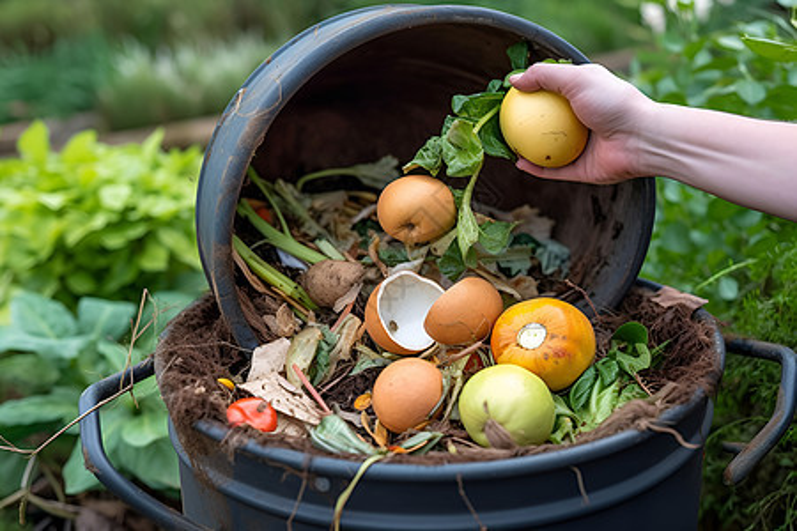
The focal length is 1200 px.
> From end to end, how long is the cracked egg shell located at column 401, row 312 (cm)? Format: JSON
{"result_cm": 6.2}
> What would you say the width of the green apple is (cm)? Format: JSON
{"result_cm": 6.3}
> Check whether the width of the orange tomato is under 5.7 centimeters. Format: JSON
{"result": false}
> Could you tell me the width of the cracked egg shell located at column 401, row 312 (cm)? Format: JSON
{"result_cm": 4.3}
> Give the 3D distance separating the orange tomato located at column 546, row 340 and the cracked egg shell located at column 401, row 312. I need it in cm. Format: JSON
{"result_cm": 13.0}
